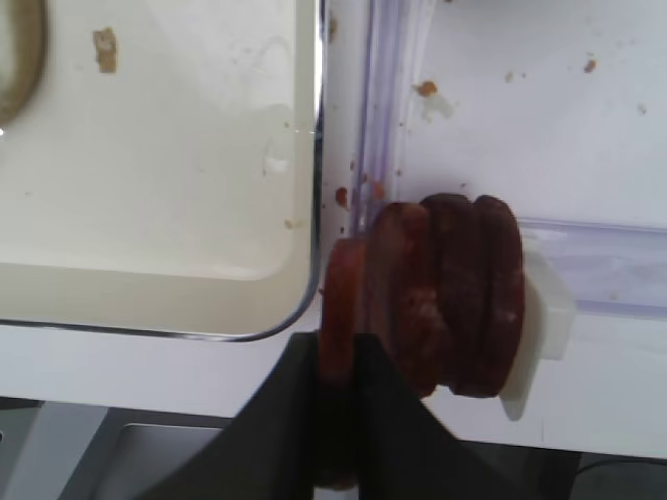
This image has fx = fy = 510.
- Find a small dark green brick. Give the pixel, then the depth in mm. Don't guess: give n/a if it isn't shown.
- n/a
- Distance between the point at <340, 90> and the meat patties at <427, 306> please
Don't guess: give n/a if it isn't shown.
- approximately 75 millimeters
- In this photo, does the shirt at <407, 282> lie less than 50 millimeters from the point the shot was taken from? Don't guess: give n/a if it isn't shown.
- n/a
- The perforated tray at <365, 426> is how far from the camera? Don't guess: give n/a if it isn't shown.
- n/a
